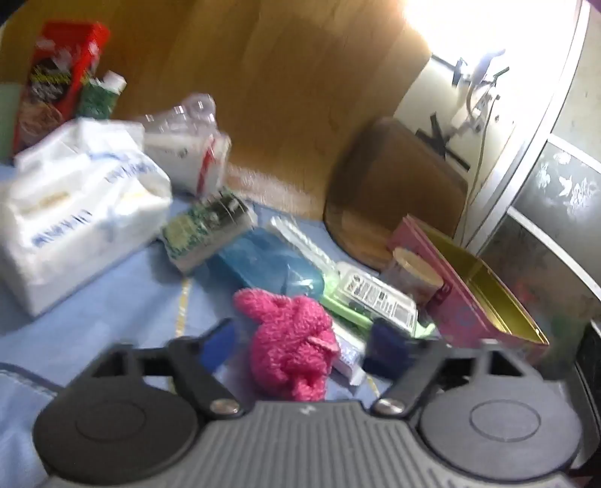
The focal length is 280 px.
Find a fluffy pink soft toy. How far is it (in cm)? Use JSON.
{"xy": [295, 348], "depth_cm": 14.2}
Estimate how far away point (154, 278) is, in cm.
19.0
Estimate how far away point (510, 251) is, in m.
0.607
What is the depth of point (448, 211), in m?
0.585
